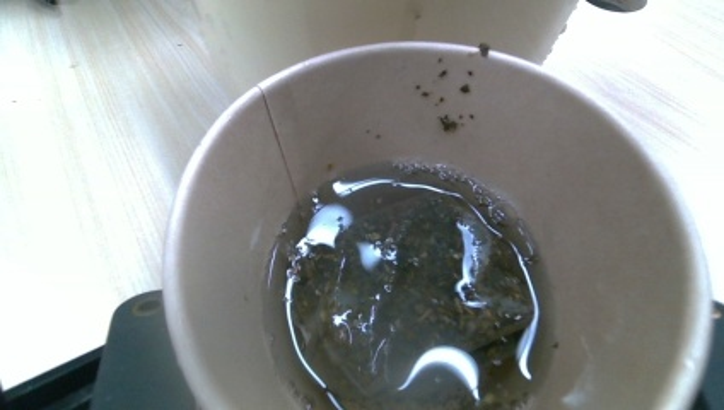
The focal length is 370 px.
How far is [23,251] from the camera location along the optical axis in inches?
6.68

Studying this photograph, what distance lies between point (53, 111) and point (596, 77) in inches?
13.08

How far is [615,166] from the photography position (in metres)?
0.069

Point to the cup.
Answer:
[231,212]

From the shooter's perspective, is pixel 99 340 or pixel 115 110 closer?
pixel 99 340

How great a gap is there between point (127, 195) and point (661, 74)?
0.322m

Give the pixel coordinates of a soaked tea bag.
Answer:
(417, 289)

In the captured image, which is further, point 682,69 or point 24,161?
point 682,69

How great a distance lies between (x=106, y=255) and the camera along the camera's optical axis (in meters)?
0.169

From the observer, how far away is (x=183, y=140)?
0.205m

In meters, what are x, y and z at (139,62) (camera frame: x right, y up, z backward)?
(-0.146, 0.094, -0.242)

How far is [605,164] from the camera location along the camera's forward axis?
7.1 cm

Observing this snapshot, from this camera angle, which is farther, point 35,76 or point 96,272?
point 35,76

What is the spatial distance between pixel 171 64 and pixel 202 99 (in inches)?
1.74

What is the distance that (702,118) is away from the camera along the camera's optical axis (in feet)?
0.698

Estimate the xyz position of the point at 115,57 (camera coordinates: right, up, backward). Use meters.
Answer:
(-0.164, 0.098, -0.245)

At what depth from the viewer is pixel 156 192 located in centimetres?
18.7

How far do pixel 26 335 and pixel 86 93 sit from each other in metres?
0.148

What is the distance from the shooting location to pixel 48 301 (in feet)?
0.516
